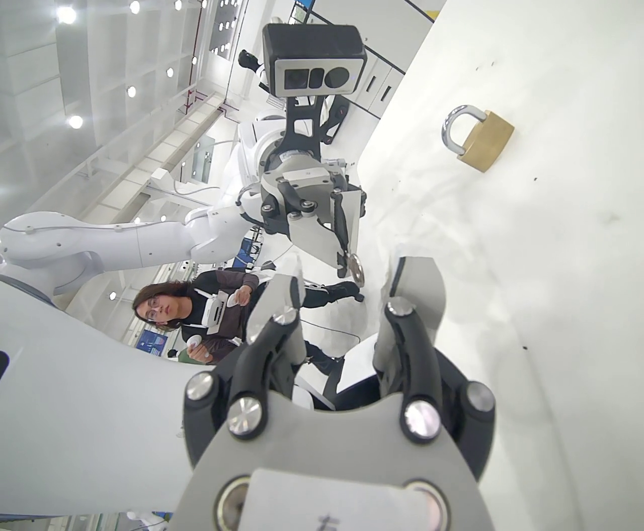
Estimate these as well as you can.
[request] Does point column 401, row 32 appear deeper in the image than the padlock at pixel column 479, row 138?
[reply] Yes.
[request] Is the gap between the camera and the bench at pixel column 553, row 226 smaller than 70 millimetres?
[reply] No.
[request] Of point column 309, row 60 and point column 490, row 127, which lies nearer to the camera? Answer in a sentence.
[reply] Of point column 309, row 60 and point column 490, row 127, the shallower in depth is point column 309, row 60.
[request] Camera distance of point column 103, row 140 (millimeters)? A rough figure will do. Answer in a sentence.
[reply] In this image, the depth of point column 103, row 140 is roughly 3410 millimetres.
